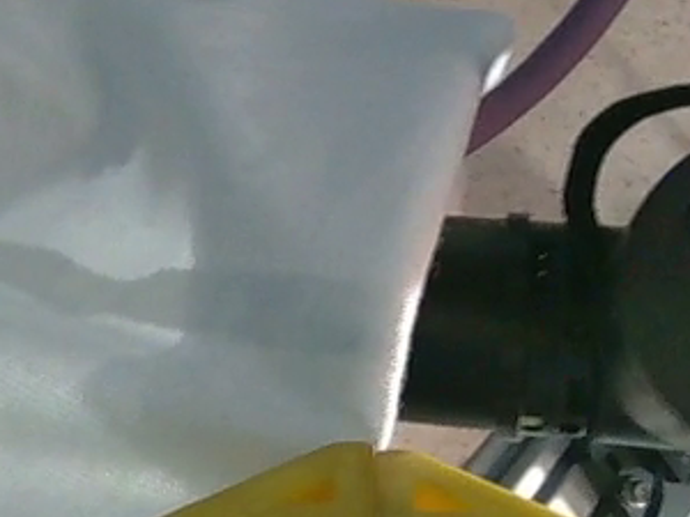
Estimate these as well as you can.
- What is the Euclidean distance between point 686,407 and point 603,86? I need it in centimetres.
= 35.9
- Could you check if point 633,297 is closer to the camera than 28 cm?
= yes
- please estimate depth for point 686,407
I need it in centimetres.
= 14.6
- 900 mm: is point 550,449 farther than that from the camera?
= no
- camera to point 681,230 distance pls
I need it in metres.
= 0.149
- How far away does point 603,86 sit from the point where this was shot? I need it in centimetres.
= 47.5
